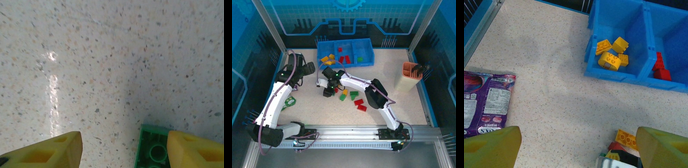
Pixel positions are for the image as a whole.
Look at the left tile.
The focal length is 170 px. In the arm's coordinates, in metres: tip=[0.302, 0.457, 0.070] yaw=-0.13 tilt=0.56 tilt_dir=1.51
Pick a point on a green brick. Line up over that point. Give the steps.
Green brick: pixel (152, 159)
Spot straight below the gripper: (126, 122)
Gap right in the image ≈ 0.019 m
Gap up in the image ≈ -0.025 m
Image right, in the arm's axes = (cos(yaw), sin(yaw)) = (cos(-0.13), sin(-0.13)) = (0.992, -0.130)
Image up, in the arm's axes = (-sin(yaw), cos(yaw)) = (0.130, 0.992)
Move = gap right * image right + gap up * image up = 0.019 * (0.992, -0.130) + (-0.025) * (0.130, 0.992) = (0.016, -0.027) m
Target = tip + move = (0.302, 0.457) + (0.016, -0.027) = (0.318, 0.430) m
Distance to move = sqrt(0.016^2 + (-0.027)^2) = 0.031 m
Lined up before moving (within 0.02 m)? 0.031 >= 0.02, so no
